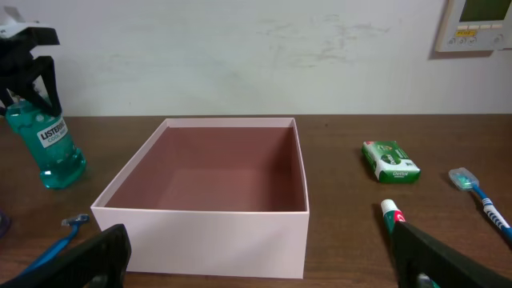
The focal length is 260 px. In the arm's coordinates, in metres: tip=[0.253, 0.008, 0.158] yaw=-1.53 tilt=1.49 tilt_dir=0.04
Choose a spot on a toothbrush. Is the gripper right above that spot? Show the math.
Toothbrush: at (465, 180)
Where the gripper would land: below the picture
Offset right in the picture ~ 0.295 m
Offset up in the picture ~ 0.231 m
Picture right, in the arm's axes = (cos(yaw), sin(yaw)) = (cos(-1.53), sin(-1.53)) = (0.041, -0.999)
Picture up, in the arm's axes = (-sin(yaw), cos(yaw)) = (0.999, 0.041)
Move = offset right * picture right + offset up * picture up = 0.295 * (0.041, -0.999) + 0.231 * (0.999, 0.041) = (0.243, -0.285) m
Goal = tip + move = (0.253, 0.008) + (0.243, -0.285) = (0.496, -0.277) m
Distance to move = sqrt(0.243**2 + (-0.285)**2) = 0.375 m
Lined up (within 0.02 m)? 0.375 >= 0.02, so no
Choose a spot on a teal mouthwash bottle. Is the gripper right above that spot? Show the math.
Teal mouthwash bottle: at (42, 128)
Where the gripper would land: below the picture
Offset right in the picture ~ -0.305 m
Offset up in the picture ~ 0.260 m
Picture right, in the arm's axes = (cos(yaw), sin(yaw)) = (cos(-1.53), sin(-1.53)) = (0.041, -0.999)
Picture up, in the arm's axes = (-sin(yaw), cos(yaw)) = (0.999, 0.041)
Move = offset right * picture right + offset up * picture up = -0.305 * (0.041, -0.999) + 0.260 * (0.999, 0.041) = (0.247, 0.315) m
Goal = tip + move = (0.253, 0.008) + (0.247, 0.315) = (0.500, 0.323) m
Distance to move = sqrt(0.247**2 + 0.315**2) = 0.400 m
Lined up (within 0.02 m)? 0.400 >= 0.02, so no
